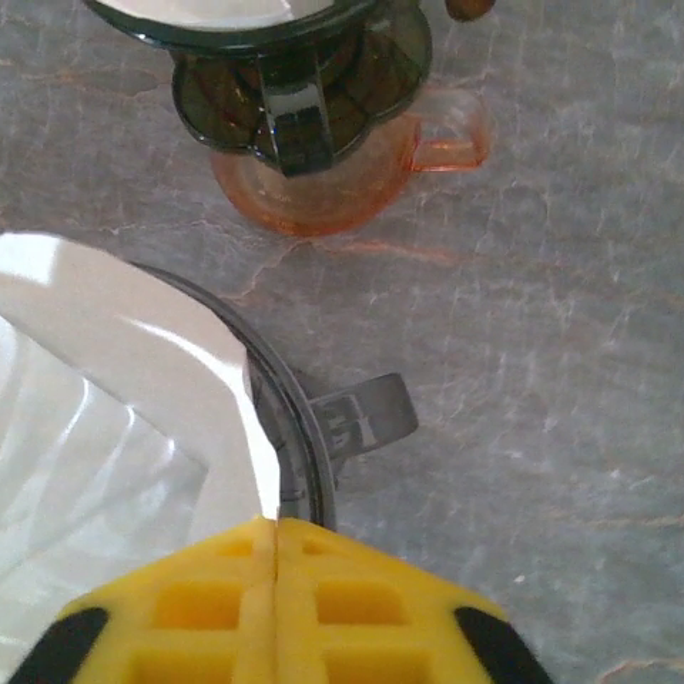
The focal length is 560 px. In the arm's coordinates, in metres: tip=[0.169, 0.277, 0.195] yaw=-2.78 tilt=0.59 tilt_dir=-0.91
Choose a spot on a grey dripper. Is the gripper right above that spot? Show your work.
Grey dripper: at (299, 428)
Where the gripper would land: (353, 450)
Error right in the picture ~ 0.000 m
Error up in the picture ~ 0.019 m
Picture right, in the arm's axes = (cos(yaw), sin(yaw)) = (cos(-2.78), sin(-2.78)) = (-0.935, -0.354)
Picture up, in the arm's axes = (-sin(yaw), cos(yaw)) = (0.354, -0.935)
Move = error right * picture right + error up * picture up = 0.000 * (-0.935, -0.354) + 0.019 * (0.354, -0.935) = (0.007, -0.018) m
Goal = tip + move = (0.169, 0.277) + (0.007, -0.018) = (0.176, 0.259) m
Distance to move = sqrt(0.007**2 + (-0.018)**2) = 0.019 m
Lined up (within 0.02 m)? 0.019 < 0.02, so yes
